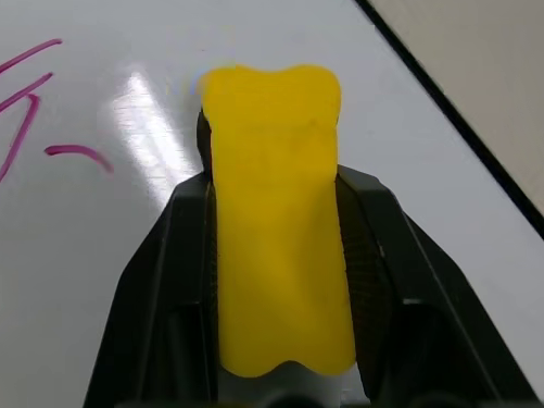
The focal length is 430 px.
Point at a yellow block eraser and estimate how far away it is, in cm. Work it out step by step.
Location: (276, 234)
Edges: (270, 71), (286, 361)
Size in pixels = sqrt((286 - 270)**2 + (361 - 71)**2) = 290 px
Actual size ~ 6.1 cm
Depth = focal length * actual size / size in pixels = 430 * 6.1 / 290 = 9.0 cm
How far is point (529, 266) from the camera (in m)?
0.101
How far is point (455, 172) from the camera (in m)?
0.108
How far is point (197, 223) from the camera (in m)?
0.074
